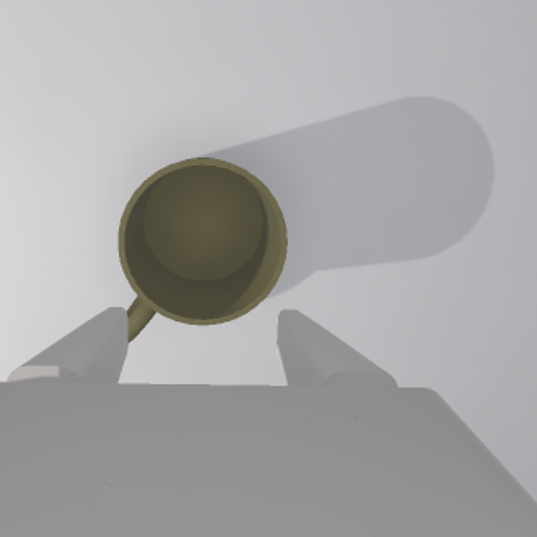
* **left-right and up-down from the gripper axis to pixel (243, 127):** right 0.024 m and up 0.069 m
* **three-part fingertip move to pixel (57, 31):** left 0.085 m, up 0.123 m and forward 0.152 m
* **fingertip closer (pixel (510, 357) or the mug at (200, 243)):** the mug at (200, 243)
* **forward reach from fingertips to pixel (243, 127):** 0.150 m
